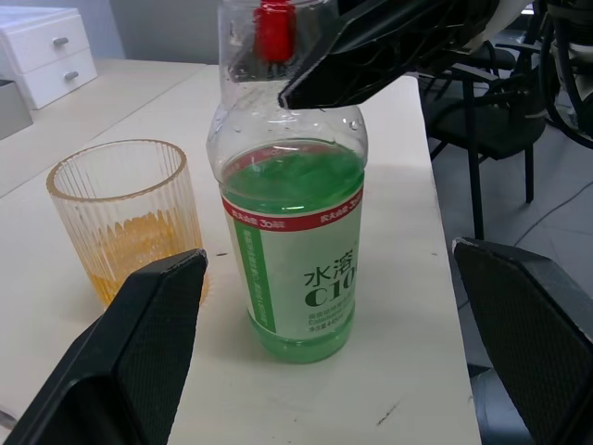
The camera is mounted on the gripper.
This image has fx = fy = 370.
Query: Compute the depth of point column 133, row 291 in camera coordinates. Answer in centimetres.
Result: ~7.1 centimetres
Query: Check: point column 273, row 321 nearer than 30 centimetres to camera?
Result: yes
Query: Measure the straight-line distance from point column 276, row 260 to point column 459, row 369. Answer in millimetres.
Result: ~123 millimetres
